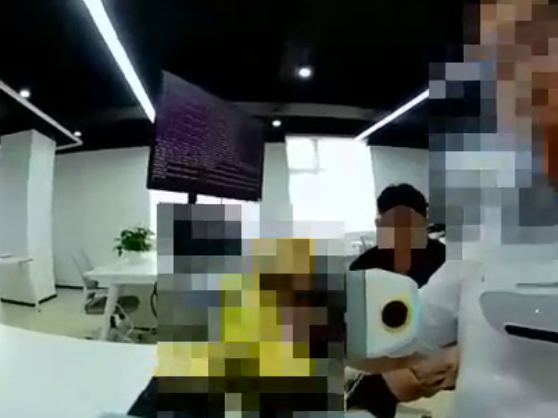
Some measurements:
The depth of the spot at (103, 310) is 2.07 m.
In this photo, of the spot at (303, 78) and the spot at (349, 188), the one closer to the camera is the spot at (303, 78).
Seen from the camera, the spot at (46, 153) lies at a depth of 3.51 m.
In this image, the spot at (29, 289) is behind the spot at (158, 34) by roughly 0.50 m.
